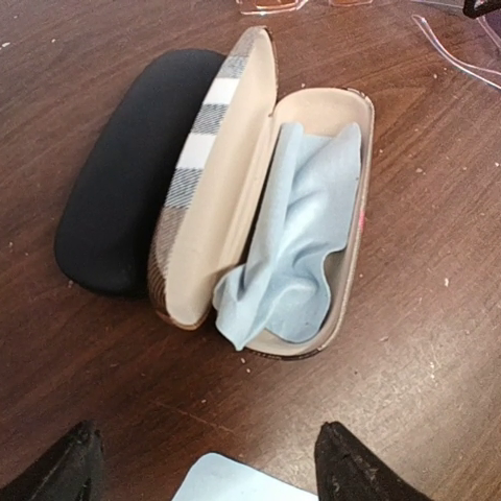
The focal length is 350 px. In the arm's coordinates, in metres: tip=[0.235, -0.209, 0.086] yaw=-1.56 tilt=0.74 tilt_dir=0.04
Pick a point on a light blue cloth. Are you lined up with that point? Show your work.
Light blue cloth: pixel (278, 292)
Spot straight below the gripper: (212, 414)
Error right in the picture ≈ 0.031 m
Error up in the picture ≈ 0.057 m
Picture right, in the arm's axes = (cos(yaw), sin(yaw)) = (cos(-1.56), sin(-1.56)) = (0.011, -1.000)
Picture up, in the arm's axes = (-sin(yaw), cos(yaw)) = (1.000, 0.011)
Move = error right * picture right + error up * picture up = 0.031 * (0.011, -1.000) + 0.057 * (1.000, 0.011) = (0.057, -0.030) m
Target = tip + move = (0.235, -0.209) + (0.057, -0.030) = (0.292, -0.239) m
Length of the move = sqrt(0.057^2 + (-0.030)^2) = 0.064 m
Lined up (within 0.02 m)? 0.064 >= 0.02, so no
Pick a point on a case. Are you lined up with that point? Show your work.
Case: pixel (204, 230)
Spot straight below the gripper: (212, 414)
Error right in the picture ≈ -0.002 m
Error up in the picture ≈ 0.076 m
Picture right, in the arm's axes = (cos(yaw), sin(yaw)) = (cos(-1.56), sin(-1.56)) = (0.011, -1.000)
Picture up, in the arm's axes = (-sin(yaw), cos(yaw)) = (1.000, 0.011)
Move = error right * picture right + error up * picture up = -0.002 * (0.011, -1.000) + 0.076 * (1.000, 0.011) = (0.076, 0.003) m
Target = tip + move = (0.235, -0.209) + (0.076, 0.003) = (0.311, -0.206) m
Length of the move = sqrt(0.076^2 + 0.003^2) = 0.076 m
Lined up (within 0.02 m)? 0.076 >= 0.02, so no
